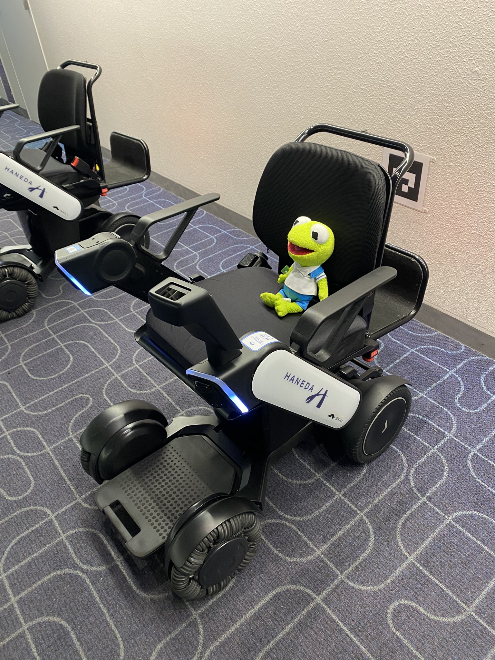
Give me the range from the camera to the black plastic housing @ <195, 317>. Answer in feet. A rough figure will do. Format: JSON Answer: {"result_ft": 3}
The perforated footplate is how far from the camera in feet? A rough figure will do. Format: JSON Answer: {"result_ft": 4}
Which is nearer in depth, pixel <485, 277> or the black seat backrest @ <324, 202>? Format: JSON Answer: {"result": "black seat backrest @ <324, 202>"}
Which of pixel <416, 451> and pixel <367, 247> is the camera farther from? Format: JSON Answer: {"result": "pixel <416, 451>"}
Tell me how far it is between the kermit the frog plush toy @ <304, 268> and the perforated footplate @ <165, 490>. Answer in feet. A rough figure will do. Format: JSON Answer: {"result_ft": 2}
